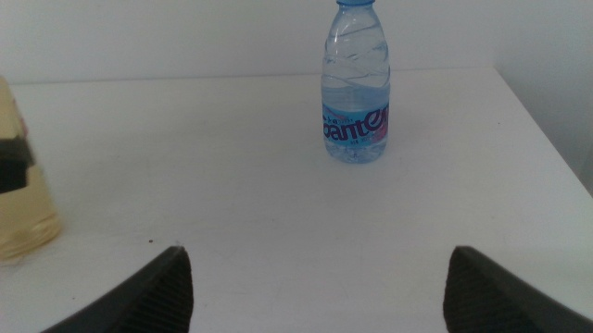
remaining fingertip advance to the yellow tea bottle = 205mm
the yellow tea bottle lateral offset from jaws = left: 225mm
